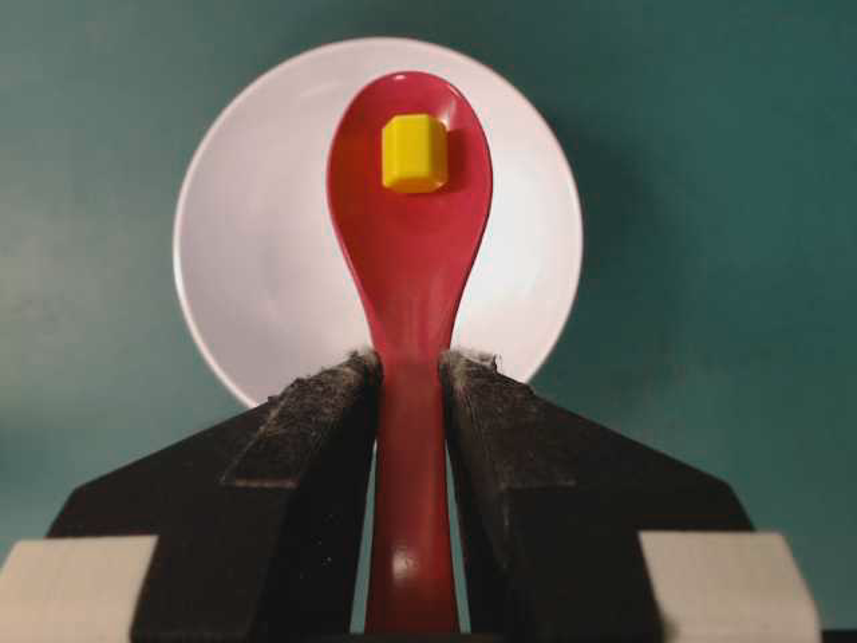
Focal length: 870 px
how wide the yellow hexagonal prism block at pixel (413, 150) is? 12 mm
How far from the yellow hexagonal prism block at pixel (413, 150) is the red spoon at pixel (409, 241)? 16 mm
